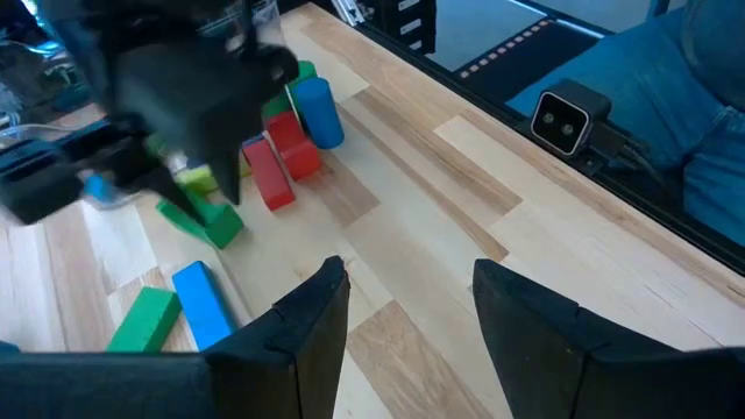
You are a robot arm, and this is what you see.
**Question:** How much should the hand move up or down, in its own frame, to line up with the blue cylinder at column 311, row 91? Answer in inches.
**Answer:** The gripper should go 1.7in up.

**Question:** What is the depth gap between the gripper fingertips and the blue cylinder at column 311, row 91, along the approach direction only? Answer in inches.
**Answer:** Approximately 9.4in.

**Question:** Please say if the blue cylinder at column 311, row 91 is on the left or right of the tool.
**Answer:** Looks like left.

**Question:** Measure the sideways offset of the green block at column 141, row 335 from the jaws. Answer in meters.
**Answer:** 0.172m left, more or less.

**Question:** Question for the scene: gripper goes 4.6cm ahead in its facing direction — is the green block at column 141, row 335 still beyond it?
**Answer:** yes

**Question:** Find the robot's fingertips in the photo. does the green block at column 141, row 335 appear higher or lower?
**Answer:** In the photo, the green block at column 141, row 335 appears lower than the robot's fingertips.

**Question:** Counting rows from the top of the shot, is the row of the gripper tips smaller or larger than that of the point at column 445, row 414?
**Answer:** The row number is smaller for the gripper tips.

